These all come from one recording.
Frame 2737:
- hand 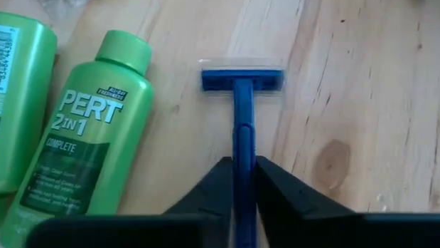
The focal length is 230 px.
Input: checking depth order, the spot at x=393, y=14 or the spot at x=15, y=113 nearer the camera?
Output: spot at x=15, y=113
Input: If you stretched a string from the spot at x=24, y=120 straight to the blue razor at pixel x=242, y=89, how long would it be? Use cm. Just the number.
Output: 9.6
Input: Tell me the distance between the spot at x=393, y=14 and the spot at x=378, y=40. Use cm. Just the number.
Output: 2.0
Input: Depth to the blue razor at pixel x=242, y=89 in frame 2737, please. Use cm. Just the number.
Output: 10.8
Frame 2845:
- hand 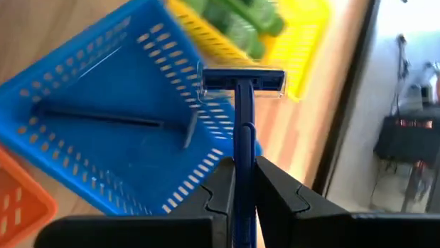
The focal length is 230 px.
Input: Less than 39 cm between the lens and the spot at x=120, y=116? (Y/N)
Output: Y.
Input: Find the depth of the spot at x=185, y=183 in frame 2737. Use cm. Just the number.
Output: 10.9
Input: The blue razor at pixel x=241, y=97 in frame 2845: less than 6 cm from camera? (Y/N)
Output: N.
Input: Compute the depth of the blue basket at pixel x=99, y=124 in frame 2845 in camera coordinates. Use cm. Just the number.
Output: 17.8
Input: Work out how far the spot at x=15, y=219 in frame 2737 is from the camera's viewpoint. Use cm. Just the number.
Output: 8.6
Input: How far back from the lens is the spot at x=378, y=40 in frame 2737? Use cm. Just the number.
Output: 12.4
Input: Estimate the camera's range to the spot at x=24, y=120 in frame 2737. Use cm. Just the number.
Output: 10.0
